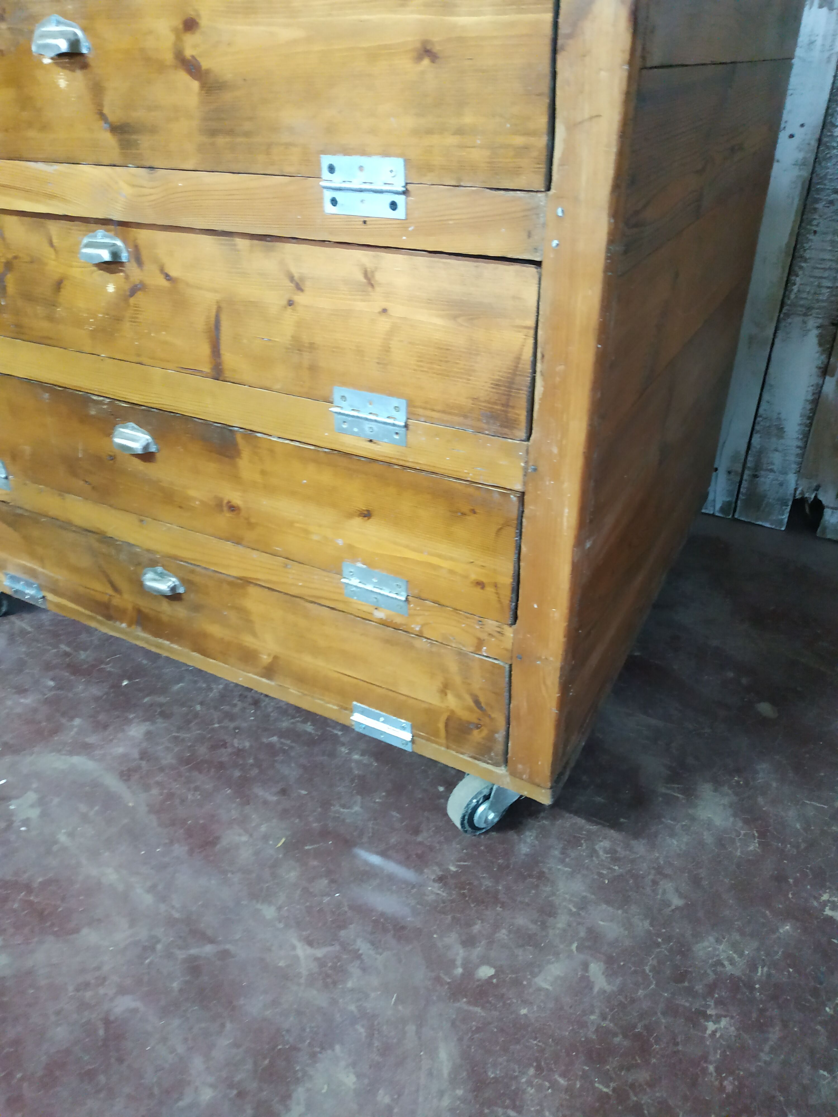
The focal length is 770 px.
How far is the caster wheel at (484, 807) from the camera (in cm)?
90.5
